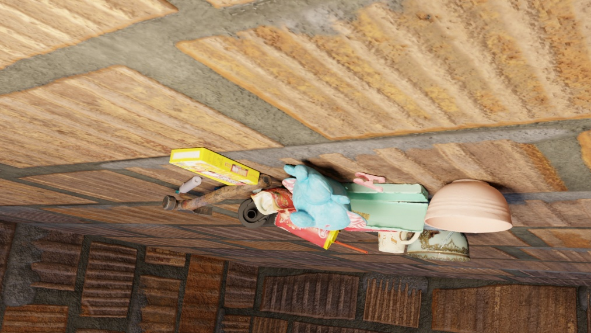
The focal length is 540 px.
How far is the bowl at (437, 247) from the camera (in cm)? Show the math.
Endpoints: (407, 246), (469, 250)
Actual size ≈ 15.3 cm
Apparent size = √((469 - 407)² + (250 - 246)²) = 62 px
Depth = focal length · actual size / apparent size = 540 · 15.3 / 62 = 133.3 cm
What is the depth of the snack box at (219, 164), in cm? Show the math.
Endpoints: (172, 149), (257, 183)
Actual size ≈ 16.5 cm
Apparent size = √((257 - 172)² + (183 - 149)²) = 92 px
Depth = focal length · actual size / apparent size = 540 · 16.5 / 92 = 96.8 cm
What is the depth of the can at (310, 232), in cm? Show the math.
Endpoints: (276, 215), (335, 241)
Actual size ≈ 13.1 cm
Apparent size = √((335 - 276)² + (241 - 215)²) = 64 px
Depth = focal length · actual size / apparent size = 540 · 13.1 / 64 = 110.5 cm
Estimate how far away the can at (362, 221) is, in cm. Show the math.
Endpoints: (348, 224), (400, 230)
Actual size ≈ 11.0 cm
Apparent size = √((400 - 348)² + (230 - 224)²) = 52 px
Depth = focal length · actual size / apparent size = 540 · 11.0 / 52 = 114.2 cm
